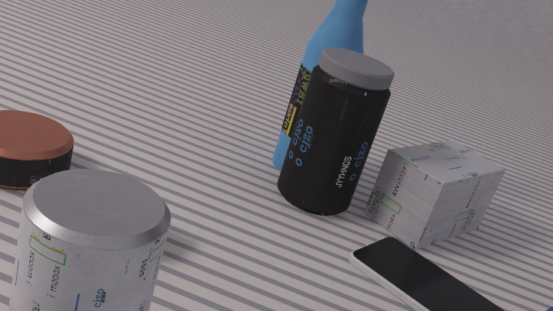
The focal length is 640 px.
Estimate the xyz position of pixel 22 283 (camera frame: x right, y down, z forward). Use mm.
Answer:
(-127, 64, 324)

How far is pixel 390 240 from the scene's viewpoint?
0.599 metres

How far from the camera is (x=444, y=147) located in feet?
2.209

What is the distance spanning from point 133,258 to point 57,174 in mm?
68

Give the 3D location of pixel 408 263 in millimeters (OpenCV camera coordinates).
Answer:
(118, 97, 570)

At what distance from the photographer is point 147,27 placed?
1.033 m

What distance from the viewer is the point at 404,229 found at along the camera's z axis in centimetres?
61.8

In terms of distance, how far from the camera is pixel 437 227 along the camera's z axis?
62.0 centimetres

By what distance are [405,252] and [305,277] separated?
0.383 feet

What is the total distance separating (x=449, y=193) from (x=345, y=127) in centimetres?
12.0

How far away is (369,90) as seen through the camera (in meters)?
0.570

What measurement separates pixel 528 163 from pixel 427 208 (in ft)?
1.423

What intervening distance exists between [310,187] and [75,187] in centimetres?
30.1

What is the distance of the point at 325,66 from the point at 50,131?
245 millimetres

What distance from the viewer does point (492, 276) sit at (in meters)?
0.608

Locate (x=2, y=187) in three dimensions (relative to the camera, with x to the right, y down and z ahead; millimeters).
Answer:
(-217, 26, 515)

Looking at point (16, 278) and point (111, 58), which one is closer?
point (16, 278)

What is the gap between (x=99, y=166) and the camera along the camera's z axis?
592 millimetres

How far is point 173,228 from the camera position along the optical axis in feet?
1.748
